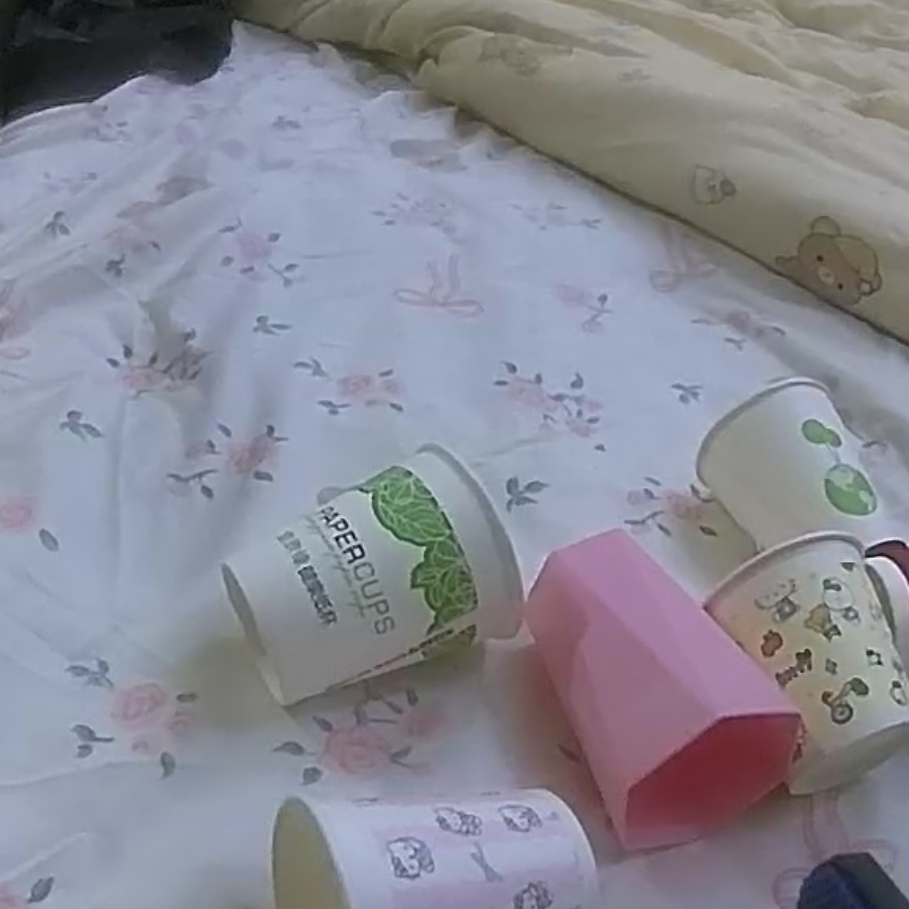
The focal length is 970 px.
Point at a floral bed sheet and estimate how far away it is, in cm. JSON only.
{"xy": [219, 358], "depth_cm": 45.0}
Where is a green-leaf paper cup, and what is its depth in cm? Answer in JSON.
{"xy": [371, 577], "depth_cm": 29.8}
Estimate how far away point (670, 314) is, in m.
0.53
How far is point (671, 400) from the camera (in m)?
0.48
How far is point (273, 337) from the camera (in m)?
0.46
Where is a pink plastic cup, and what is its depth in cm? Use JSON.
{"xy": [652, 697], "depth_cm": 27.7}
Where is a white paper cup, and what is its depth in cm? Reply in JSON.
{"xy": [785, 465], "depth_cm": 36.6}
